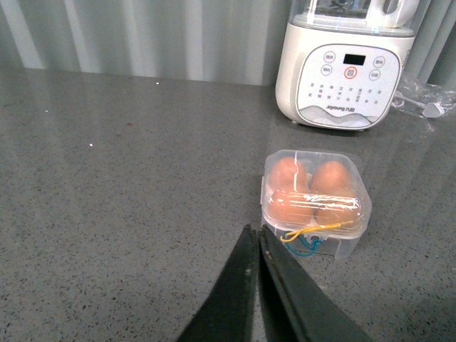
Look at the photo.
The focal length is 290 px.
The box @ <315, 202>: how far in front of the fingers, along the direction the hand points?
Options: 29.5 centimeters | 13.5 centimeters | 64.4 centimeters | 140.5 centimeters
13.5 centimeters
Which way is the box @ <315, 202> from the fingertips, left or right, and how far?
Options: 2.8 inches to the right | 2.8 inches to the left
2.8 inches to the right
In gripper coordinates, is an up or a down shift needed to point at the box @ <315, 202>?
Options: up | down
down
